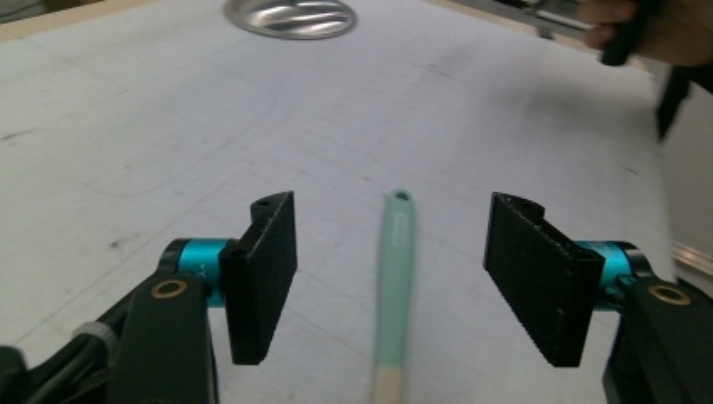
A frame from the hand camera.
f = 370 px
Looking at this photo, what's the depth of the spot at x=468, y=64 in cm?
around 37.9 centimetres
Figure out the depth difference between the spot at x=409, y=189 and the closer spot at x=338, y=249
Give it in cm.
around 4.0 centimetres
What distance is the spot at x=133, y=302 from the camera at in cm?
around 6.4 centimetres
Which lies at the greater depth: the spot at x=200, y=135 or the spot at x=46, y=58?
the spot at x=46, y=58
What is the distance between the spot at x=200, y=135 and the spot at x=338, y=249, measured point to point in cm?
around 13.0 centimetres
How far from the camera would you say the spot at x=582, y=180 is in cm?
around 26.2 centimetres
how far away is the spot at x=582, y=180 from the spot at x=468, y=64
Give it in cm.
around 17.9 centimetres
How far is the spot at x=133, y=302 from the spot at x=409, y=189 in cm?
around 18.5 centimetres
